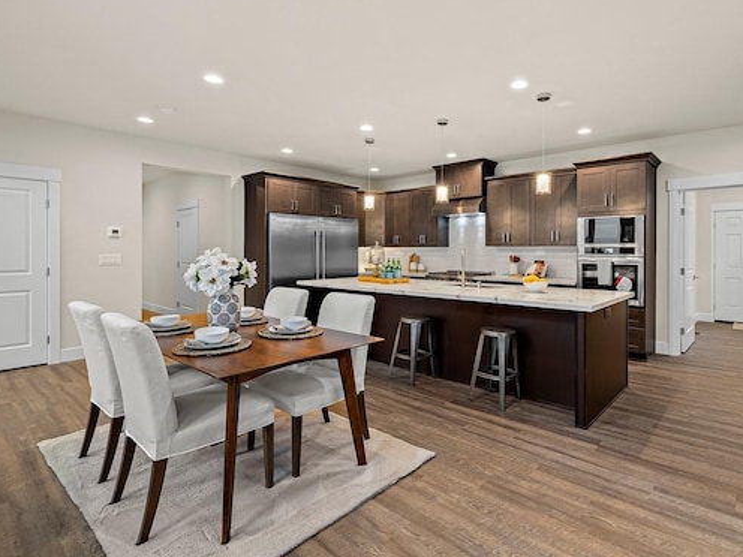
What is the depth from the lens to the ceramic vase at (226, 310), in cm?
265.4
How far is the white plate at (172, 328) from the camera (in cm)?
267.2
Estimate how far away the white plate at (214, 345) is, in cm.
223.3
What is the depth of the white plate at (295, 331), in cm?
260.7
